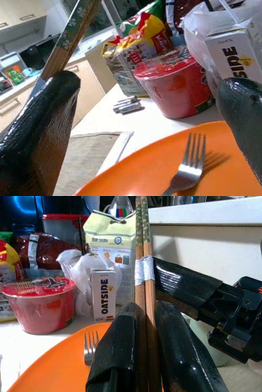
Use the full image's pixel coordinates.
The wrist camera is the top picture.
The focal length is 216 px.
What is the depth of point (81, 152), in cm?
36.2
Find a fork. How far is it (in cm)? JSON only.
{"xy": [189, 167], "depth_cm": 21.1}
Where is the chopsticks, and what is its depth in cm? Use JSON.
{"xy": [87, 7], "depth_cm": 10.2}
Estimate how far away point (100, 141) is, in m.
0.371
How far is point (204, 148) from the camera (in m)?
0.221
